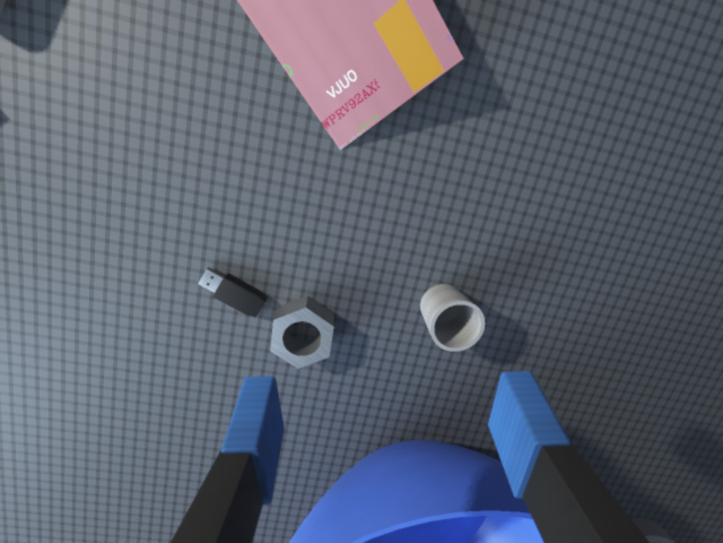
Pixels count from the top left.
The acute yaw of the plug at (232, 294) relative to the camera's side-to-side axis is 34 degrees.
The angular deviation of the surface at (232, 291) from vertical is 89 degrees.
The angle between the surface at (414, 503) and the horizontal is 82 degrees.
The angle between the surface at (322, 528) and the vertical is 17 degrees.
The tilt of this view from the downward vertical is 18 degrees.
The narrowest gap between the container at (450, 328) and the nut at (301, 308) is 0.060 m.
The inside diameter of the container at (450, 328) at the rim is 0.030 m.
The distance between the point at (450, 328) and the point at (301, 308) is 0.102 m.
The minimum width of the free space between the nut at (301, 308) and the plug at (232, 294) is 0.009 m.
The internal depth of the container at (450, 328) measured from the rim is 0.032 m.
